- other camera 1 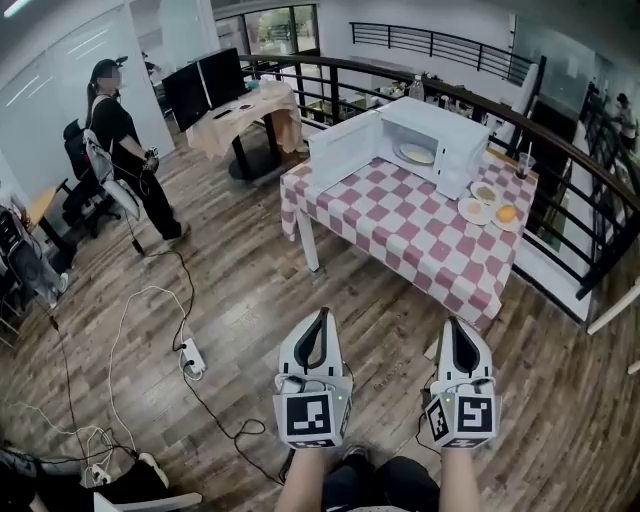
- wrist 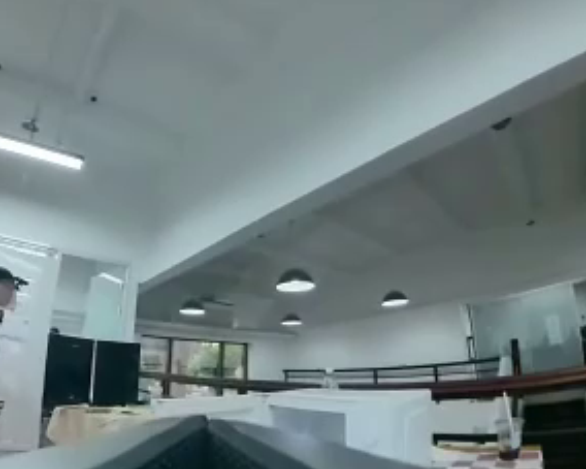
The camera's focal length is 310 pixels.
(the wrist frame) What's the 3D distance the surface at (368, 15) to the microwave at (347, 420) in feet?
Roughly 7.8 feet.

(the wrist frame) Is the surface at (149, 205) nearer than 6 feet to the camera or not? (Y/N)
N.

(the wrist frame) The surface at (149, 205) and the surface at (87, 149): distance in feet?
Roughly 3.7 feet.

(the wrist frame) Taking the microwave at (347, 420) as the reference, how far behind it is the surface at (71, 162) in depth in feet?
Roughly 5.2 feet.

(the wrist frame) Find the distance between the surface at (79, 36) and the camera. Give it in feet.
Roughly 6.7 feet.

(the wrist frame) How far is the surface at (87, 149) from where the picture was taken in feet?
Roughly 10.4 feet.

